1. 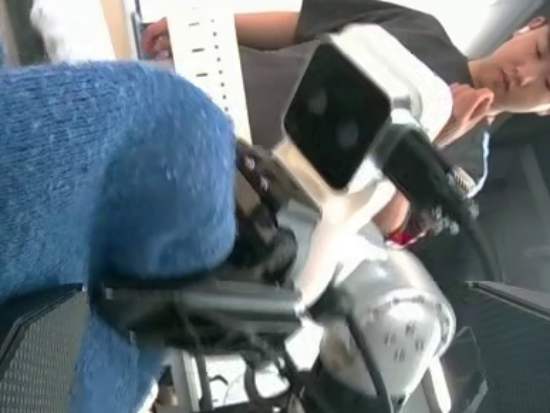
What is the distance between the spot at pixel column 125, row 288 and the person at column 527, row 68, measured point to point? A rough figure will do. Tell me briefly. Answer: I get 104 cm.
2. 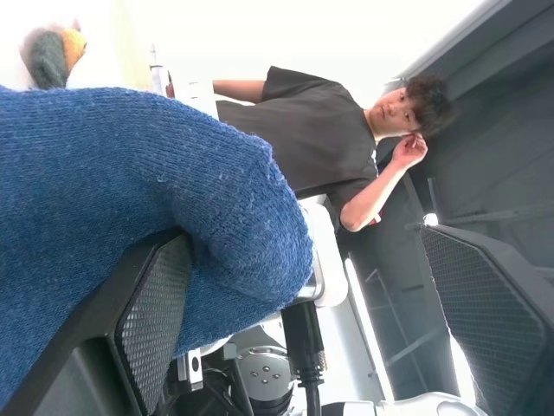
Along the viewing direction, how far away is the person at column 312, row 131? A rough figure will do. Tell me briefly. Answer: Close to 99 cm.
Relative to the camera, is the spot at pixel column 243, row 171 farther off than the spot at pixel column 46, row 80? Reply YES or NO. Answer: NO.
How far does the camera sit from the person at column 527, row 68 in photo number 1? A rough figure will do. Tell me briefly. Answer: 102 cm or so.
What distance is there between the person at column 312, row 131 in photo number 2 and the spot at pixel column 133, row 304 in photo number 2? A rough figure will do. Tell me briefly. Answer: Approximately 96 cm.
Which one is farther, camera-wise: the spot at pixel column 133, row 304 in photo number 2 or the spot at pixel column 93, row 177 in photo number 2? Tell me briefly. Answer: I'd go with the spot at pixel column 93, row 177 in photo number 2.
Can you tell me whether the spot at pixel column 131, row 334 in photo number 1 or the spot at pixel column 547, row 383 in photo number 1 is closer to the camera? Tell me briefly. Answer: That would be the spot at pixel column 547, row 383 in photo number 1.
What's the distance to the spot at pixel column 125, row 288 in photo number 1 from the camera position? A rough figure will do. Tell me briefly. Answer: Depth: 13 cm.
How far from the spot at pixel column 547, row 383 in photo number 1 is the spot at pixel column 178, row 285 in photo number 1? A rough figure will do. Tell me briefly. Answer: It's about 8 cm.
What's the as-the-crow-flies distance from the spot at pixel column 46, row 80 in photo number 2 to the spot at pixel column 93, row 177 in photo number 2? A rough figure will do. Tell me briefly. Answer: Around 14 cm.
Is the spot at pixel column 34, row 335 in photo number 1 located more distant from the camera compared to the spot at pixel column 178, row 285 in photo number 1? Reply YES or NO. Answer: NO.
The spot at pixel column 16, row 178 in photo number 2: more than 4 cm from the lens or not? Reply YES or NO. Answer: YES.
